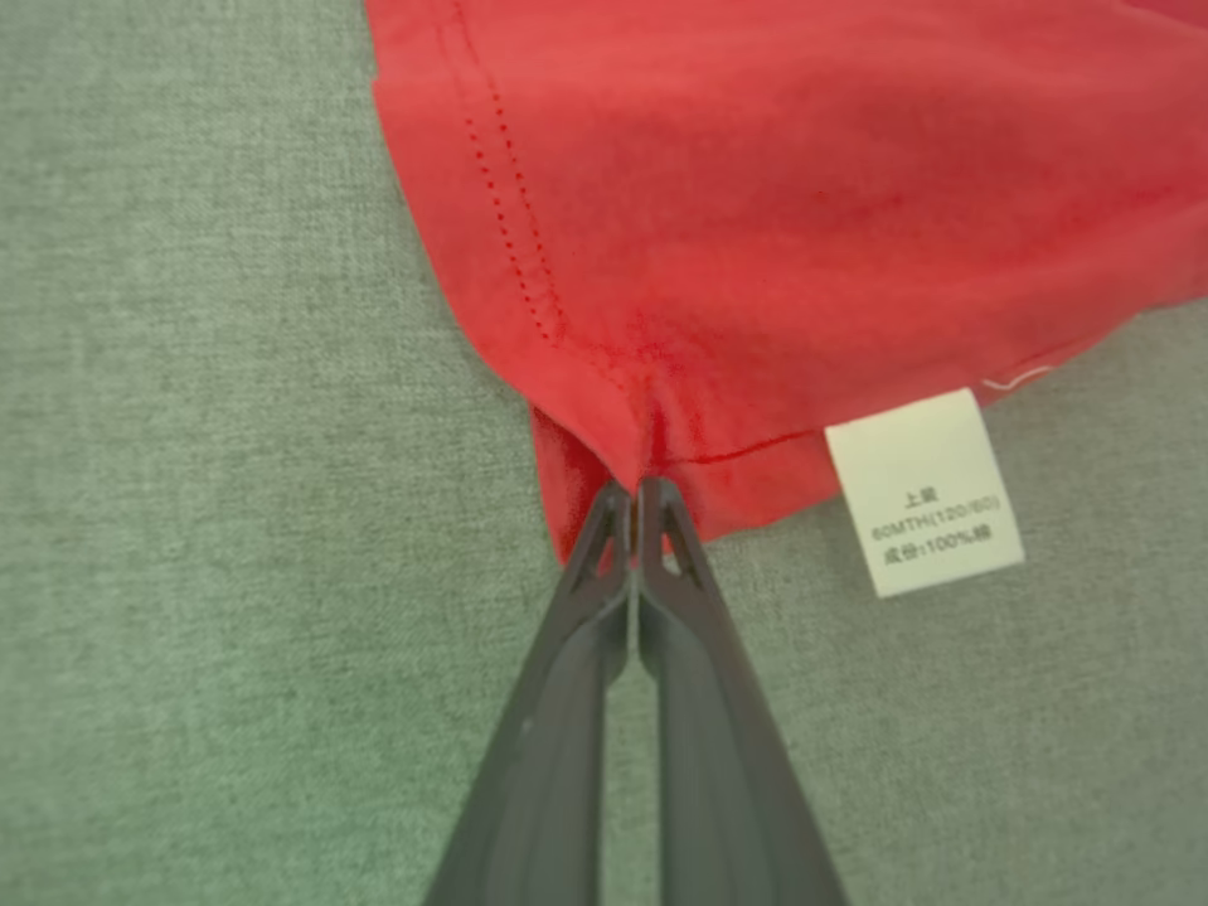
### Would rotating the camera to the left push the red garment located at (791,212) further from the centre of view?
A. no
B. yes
B

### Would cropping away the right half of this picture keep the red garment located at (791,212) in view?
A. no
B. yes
A

